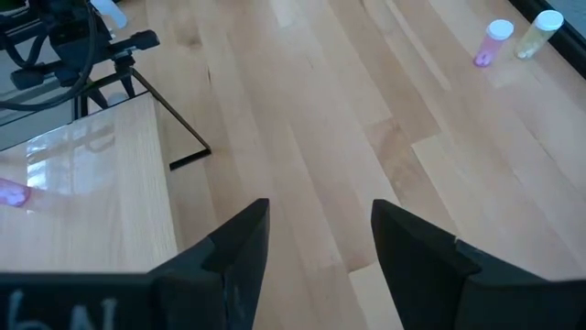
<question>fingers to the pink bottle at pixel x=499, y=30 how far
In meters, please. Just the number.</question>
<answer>0.404</answer>
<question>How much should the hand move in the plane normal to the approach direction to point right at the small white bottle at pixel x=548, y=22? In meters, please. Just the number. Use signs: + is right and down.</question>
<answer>(+0.305, -0.091)</answer>
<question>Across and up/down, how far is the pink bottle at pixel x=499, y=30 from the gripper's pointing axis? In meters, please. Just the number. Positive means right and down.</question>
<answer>(+0.251, -0.083)</answer>
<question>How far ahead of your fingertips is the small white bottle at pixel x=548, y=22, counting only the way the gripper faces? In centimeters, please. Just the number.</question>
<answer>30.0</answer>
